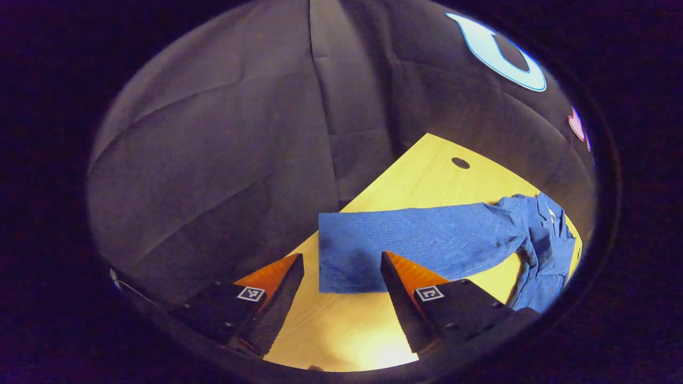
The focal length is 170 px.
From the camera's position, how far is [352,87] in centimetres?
45.6

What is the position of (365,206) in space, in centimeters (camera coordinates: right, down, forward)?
(3.9, 1.8, 27.1)

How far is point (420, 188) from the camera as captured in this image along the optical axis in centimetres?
29.3

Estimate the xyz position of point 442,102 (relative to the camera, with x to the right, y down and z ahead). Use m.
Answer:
(0.306, -0.324, 0.370)

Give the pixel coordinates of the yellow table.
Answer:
(341, 330)

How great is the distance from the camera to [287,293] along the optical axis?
0.316ft

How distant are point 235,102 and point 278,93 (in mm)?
121

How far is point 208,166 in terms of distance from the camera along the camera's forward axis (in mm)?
339

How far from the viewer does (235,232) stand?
0.49 m

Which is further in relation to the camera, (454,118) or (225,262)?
(225,262)

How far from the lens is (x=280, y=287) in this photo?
0.295ft

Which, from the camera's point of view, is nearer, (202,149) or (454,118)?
(202,149)

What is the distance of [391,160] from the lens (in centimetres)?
70.3

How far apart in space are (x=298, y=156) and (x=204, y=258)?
554mm

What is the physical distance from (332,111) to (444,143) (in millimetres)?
384

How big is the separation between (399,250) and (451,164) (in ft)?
0.99

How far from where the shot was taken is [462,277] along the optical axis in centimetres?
16.6
